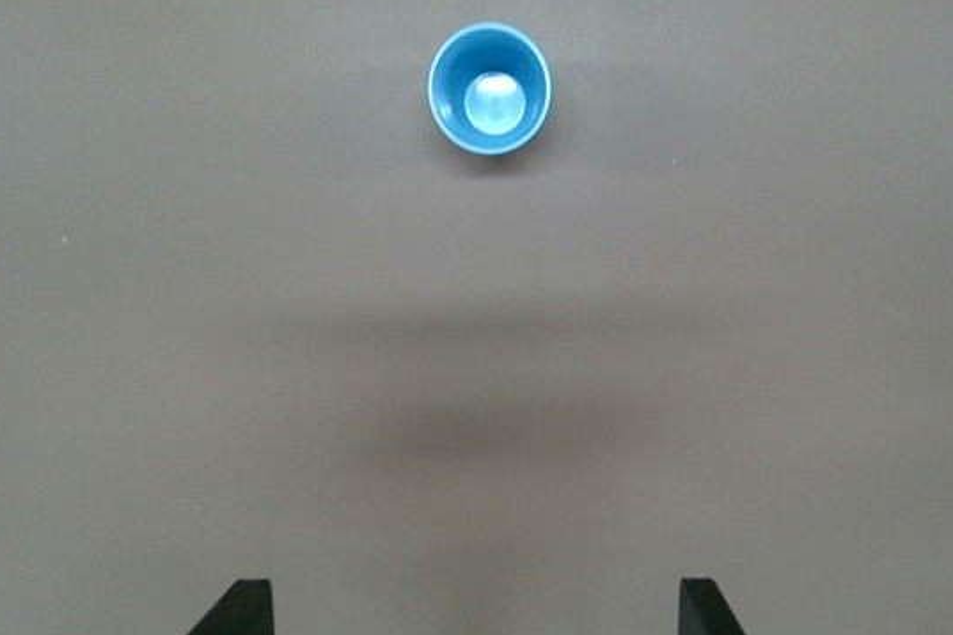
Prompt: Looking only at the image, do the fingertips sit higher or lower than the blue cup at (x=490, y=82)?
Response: lower

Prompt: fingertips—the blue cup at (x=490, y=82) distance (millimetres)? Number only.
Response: 442

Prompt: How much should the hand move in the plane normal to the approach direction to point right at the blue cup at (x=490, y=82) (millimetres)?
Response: left: 14 / up: 222

